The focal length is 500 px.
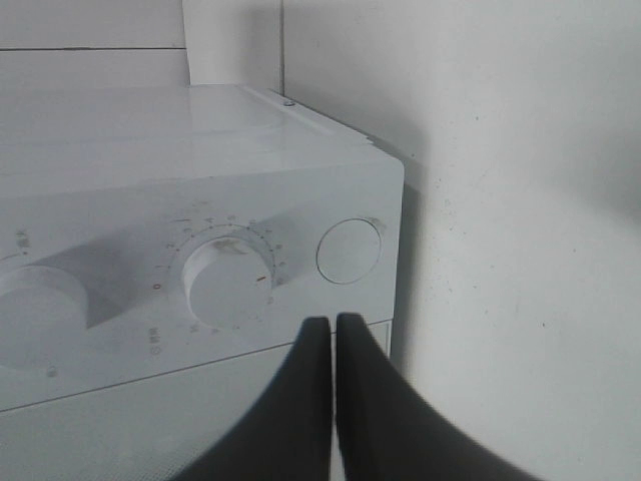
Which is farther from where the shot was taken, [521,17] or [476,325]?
[476,325]

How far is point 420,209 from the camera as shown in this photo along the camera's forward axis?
267 mm

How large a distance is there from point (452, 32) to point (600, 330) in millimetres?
139

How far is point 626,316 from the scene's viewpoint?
16.0 centimetres

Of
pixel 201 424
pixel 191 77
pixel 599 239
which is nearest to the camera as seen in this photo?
pixel 599 239

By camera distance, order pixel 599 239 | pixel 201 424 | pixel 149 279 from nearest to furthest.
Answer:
1. pixel 599 239
2. pixel 149 279
3. pixel 201 424

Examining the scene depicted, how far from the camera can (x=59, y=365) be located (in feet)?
0.700

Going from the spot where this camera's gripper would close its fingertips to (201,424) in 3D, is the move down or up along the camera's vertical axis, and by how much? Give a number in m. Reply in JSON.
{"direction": "down", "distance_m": 0.062}

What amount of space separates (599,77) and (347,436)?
0.140 m

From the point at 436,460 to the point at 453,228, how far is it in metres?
0.187

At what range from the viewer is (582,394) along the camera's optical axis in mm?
179

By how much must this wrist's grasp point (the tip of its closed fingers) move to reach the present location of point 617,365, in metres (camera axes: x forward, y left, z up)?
(0.048, -0.091, -0.007)

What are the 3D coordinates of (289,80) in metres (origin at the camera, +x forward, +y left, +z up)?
(0.427, 0.027, 0.121)

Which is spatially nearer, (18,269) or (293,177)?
(18,269)

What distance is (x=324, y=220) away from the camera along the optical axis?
0.776ft

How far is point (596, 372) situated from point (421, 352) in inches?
4.53

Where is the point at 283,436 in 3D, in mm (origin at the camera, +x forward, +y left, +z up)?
(71, 5, -30)

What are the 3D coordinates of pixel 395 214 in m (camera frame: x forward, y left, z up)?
(0.250, -0.037, 0.004)

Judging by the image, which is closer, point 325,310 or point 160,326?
point 160,326

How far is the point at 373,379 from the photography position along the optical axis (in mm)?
88

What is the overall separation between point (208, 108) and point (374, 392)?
0.967 ft

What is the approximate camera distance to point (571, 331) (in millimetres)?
181

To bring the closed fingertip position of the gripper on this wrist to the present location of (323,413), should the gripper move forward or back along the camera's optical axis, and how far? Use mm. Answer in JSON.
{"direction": "back", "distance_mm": 37}

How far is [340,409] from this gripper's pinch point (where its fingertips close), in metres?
0.019

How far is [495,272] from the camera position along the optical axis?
21.7cm

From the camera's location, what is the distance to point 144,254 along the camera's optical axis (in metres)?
0.209

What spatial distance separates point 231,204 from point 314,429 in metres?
0.153
